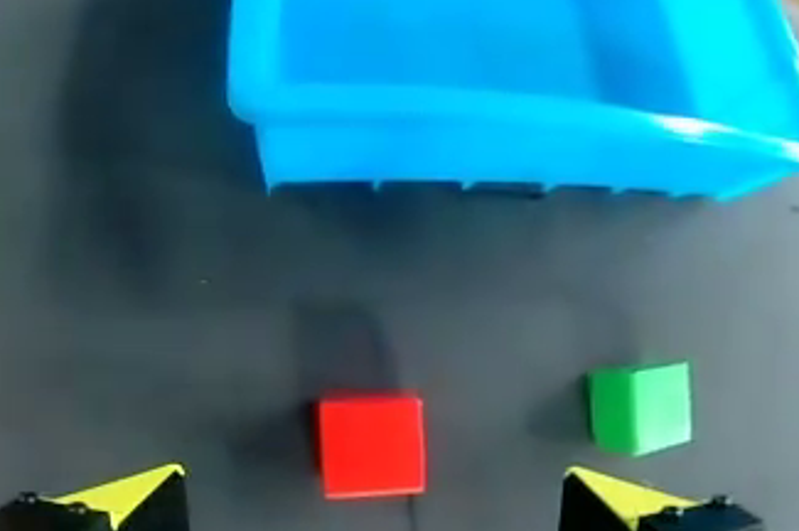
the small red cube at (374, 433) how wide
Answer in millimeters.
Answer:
Roughly 30 millimeters
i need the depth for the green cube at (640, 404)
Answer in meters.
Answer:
Roughly 0.16 meters
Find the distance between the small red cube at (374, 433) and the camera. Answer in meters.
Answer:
Roughly 0.15 meters
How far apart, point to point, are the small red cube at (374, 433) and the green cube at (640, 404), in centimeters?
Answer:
Roughly 9 centimeters
